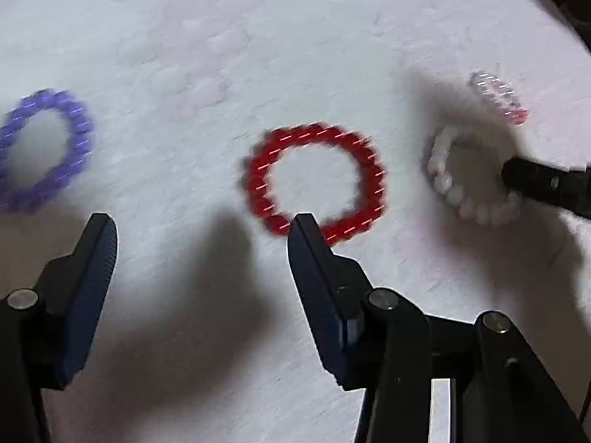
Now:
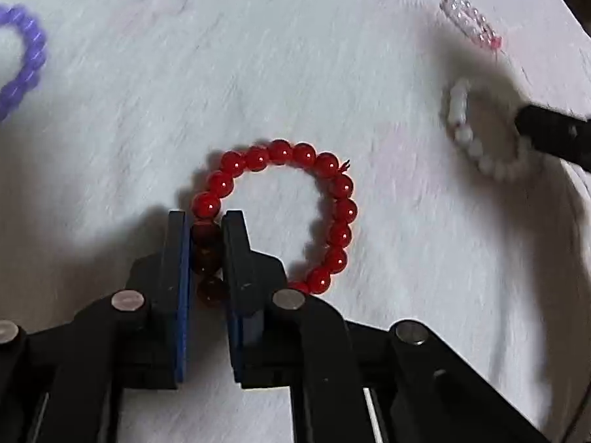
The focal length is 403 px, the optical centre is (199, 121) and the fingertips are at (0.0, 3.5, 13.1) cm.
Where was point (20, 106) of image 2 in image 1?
[67, 189]
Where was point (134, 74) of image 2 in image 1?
[176, 164]
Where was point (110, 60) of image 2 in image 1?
[153, 149]
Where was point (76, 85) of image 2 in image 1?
[122, 172]
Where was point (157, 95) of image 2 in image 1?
[199, 185]
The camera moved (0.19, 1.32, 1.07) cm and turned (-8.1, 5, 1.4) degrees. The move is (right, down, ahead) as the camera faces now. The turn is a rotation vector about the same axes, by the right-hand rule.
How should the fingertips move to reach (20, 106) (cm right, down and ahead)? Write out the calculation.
In image 1: (67, 189)
Lens distortion: too large to triangulate
Estimated depth ≈ 14.3 cm
Right of the camera ≈ -6.8 cm
Down from the camera ≈ -0.6 cm
Offset = (right, down, depth) - fingertips = (-6.8, -0.6, 14.3) - (0.0, 3.5, 13.1) = (-6.8, -4.1, 1.2) cm
Between the fingers? no
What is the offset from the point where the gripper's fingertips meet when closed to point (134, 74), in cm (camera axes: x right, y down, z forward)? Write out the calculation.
In image 1: (176, 164)
Lens distortion: small
With the camera's turn undone = (176, 164) rotated by (8.1, -5, -1.4) degrees = (141, 108)
Parallax in y = 108 - 74 = 34 px
Pixels from centre = 108 - 121 = -13 px
Depth = (focal length × move down - pixels from centre × move ahead) / parallax = (403 × 1.32 - (-13) × 1.07) / 34 = (531.96 - (-13.91)) / 34 = 545.87 / 34 = 16.1 cm
Right of the camera = (x - centre x) × depth / focal length = (134 - 199) × 16.1 / 403 = -2.6 cm
Down from the camera = (y - centre y) × depth / focal length = (74 - 121) × 16.1 / 403 = -1.9 cm
Offset = (right, down, depth) - fingertips = (-2.6, -1.9, 16.1) - (0.0, 3.5, 13.1) = (-2.6, -5.4, 3.0) cm
Between the fingers? no
